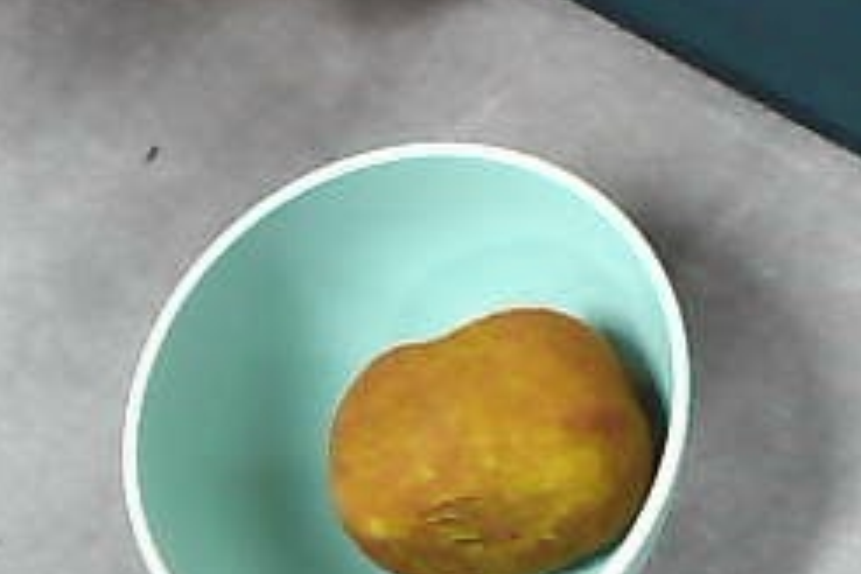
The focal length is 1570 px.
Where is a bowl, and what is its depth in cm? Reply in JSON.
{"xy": [393, 246], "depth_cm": 36.5}
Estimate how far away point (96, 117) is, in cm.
44.1
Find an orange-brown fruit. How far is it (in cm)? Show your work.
Pixel: (491, 442)
Endpoints: (336, 507), (637, 402)
Span in pixels = sqrt((637 - 336)^2 + (507 - 402)^2) = 319 px
Actual span ≈ 6.7 cm
Depth = focal length * actual span / span in pixels = 1570 * 6.7 / 319 = 33.0 cm
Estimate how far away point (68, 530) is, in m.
0.39
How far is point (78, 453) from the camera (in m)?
0.40
